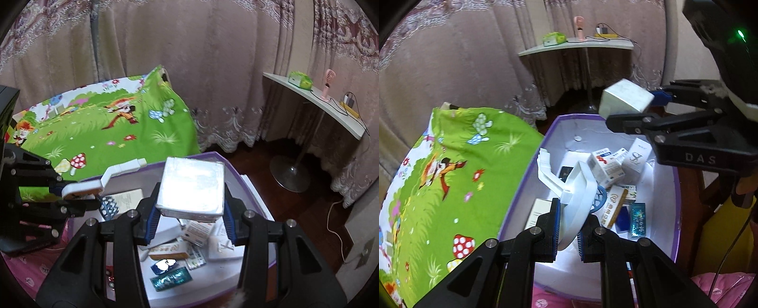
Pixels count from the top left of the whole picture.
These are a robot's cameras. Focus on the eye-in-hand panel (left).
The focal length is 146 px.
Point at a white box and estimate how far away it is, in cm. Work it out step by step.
Location: (192, 190)
Edges: (159, 185), (224, 193)
Apparent span = √((224 − 159)² + (193 − 185)²) = 65 px
Real span ≈ 4.3 cm
Depth = focal length × real span / apparent span = 146 × 4.3 / 65 = 9.7 cm
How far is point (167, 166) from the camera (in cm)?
10.4
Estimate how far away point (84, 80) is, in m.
0.57
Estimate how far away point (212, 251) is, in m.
0.19
